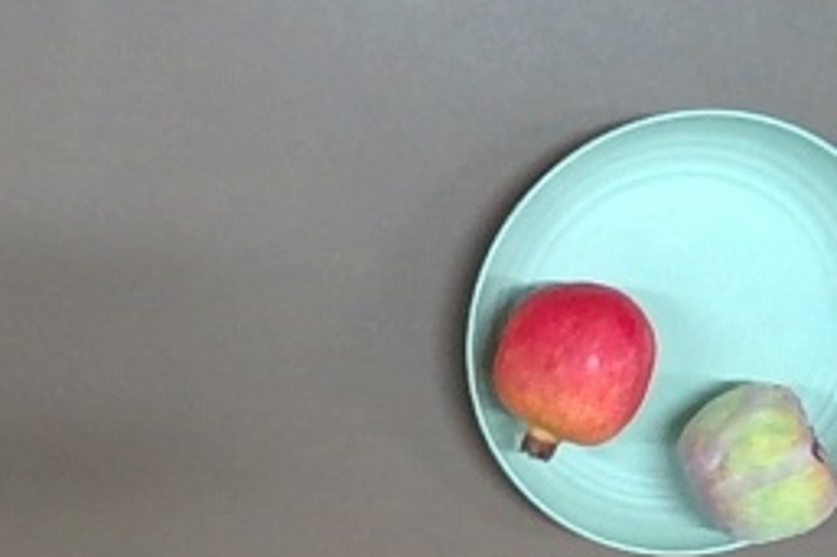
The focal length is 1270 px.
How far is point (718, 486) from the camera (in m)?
0.597
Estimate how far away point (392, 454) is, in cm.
65.4
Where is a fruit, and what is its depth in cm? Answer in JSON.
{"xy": [574, 356], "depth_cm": 56.9}
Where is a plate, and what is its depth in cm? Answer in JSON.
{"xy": [757, 242], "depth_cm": 62.4}
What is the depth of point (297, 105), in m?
0.613
